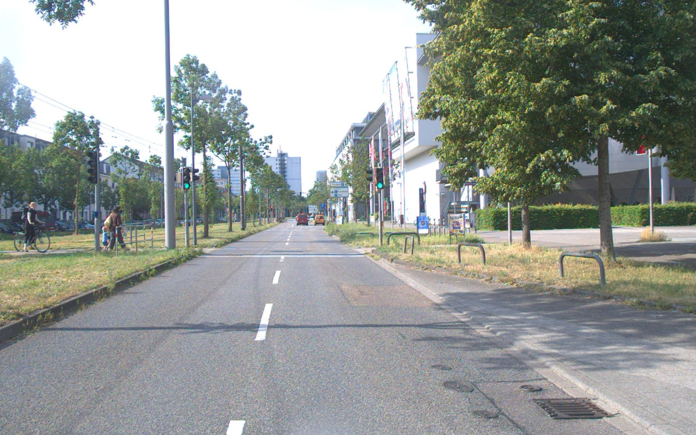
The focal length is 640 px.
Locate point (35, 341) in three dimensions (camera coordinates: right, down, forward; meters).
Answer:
(-3.73, 1.41, 7.62)

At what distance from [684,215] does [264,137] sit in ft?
100

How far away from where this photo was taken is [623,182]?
71.6 m

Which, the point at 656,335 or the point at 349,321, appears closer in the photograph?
the point at 656,335

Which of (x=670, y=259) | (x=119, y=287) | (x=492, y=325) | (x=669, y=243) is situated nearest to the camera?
(x=492, y=325)

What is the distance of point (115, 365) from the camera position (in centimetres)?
635

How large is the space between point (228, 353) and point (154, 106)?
28.0 meters

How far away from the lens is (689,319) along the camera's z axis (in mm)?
8431

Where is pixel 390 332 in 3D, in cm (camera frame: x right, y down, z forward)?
(55, 142, 834)

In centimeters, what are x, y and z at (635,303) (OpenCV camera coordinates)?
(434, 124, 972)

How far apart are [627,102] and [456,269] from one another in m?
5.39

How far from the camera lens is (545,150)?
614 inches

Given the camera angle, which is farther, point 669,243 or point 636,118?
point 669,243

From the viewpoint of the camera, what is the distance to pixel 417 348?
7.32 meters

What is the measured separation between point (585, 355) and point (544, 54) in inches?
302

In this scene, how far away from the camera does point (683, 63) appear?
13.8 metres

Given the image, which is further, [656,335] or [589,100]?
[589,100]

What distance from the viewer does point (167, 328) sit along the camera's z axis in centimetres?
847

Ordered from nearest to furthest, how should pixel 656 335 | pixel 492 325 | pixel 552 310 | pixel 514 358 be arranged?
pixel 514 358, pixel 656 335, pixel 492 325, pixel 552 310

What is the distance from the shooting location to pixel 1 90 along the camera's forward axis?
32651 mm

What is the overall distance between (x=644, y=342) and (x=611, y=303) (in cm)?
266

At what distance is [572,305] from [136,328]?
6447 millimetres

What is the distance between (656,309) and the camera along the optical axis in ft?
29.9
